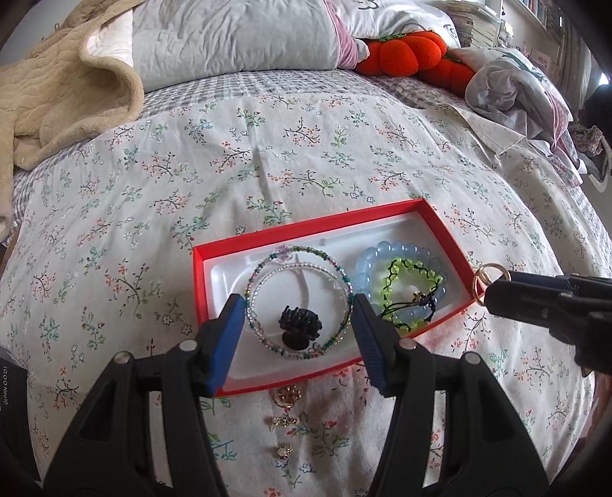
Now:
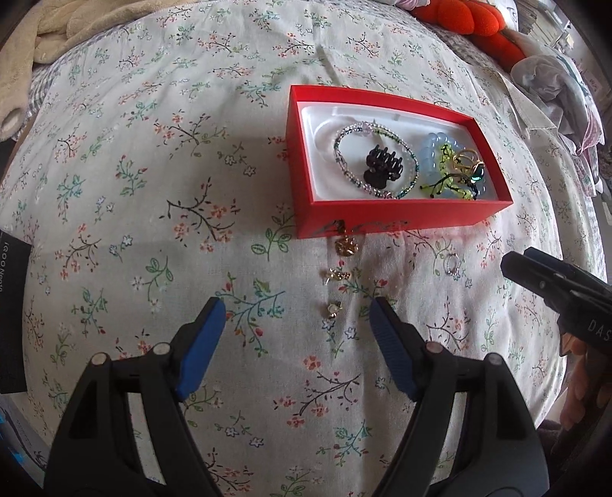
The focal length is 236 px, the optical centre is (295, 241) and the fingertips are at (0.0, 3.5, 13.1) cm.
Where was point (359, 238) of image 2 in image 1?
[301, 385]
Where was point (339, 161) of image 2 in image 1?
[254, 328]
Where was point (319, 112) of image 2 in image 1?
[231, 266]
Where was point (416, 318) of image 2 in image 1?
[376, 449]
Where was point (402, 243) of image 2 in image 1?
[351, 381]
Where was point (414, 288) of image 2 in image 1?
[367, 423]
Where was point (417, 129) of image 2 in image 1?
[353, 245]
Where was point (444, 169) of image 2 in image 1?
[385, 298]
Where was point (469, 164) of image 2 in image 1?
[423, 266]
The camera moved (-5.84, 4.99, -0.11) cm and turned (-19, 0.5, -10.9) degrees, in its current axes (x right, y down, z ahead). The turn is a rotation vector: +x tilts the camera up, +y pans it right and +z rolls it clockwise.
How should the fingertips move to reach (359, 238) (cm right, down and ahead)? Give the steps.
In image 1: (301, 385)
Lens distortion: large, but it mostly cancels out here
With the camera's turn undone = (301, 385) rotated by (19, -0.5, 10.9) degrees = (281, 292)
Parallax in x = 281 - 359 = -78 px
Pixels from centre = 281 - 295 = -14 px
Depth = (focal length * move right - pixels from centre * move ahead) / parallax = (236 * (-5.84) - (-14) * (-0.11)) / (-78) = (-1378.24 - 1.54) / (-78) = -1379.78 / (-78) = 17.7 cm
Right of the camera = (x - centre x) * depth / focal length = (359 - 295) * 17.7 / 236 = 4.8 cm
Down from the camera = (y - centre y) * depth / focal length = (238 - 241) * 17.7 / 236 = -0.2 cm
Offset = (right, down, depth) - fingertips = (4.8, -0.2, 17.7) - (0.0, 3.5, 13.1) = (4.8, -3.7, 4.6) cm
If I closed now, would that point be between the fingertips? no
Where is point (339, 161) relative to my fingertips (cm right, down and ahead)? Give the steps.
In image 1: (254, 328)
Lens distortion: small
With the camera's turn undone = (254, 328) rotated by (19, -0.5, 10.9) degrees = (247, 238)
Parallax in x = 247 - 339 = -92 px
Pixels from centre = 247 - 295 = -48 px
Depth = (focal length * move right - pixels from centre * move ahead) / parallax = (236 * (-5.84) - (-48) * (-0.11)) / (-92) = (-1378.24 - 5.28) / (-92) = -1383.52 / (-92) = 15.0 cm
Right of the camera ≈ 2.9 cm
Down from the camera ≈ -5.3 cm
Offset = (right, down, depth) - fingertips = (2.9, -5.3, 15.0) - (0.0, 3.5, 13.1) = (2.9, -8.8, 1.9) cm
If I closed now, would that point be between the fingertips? no
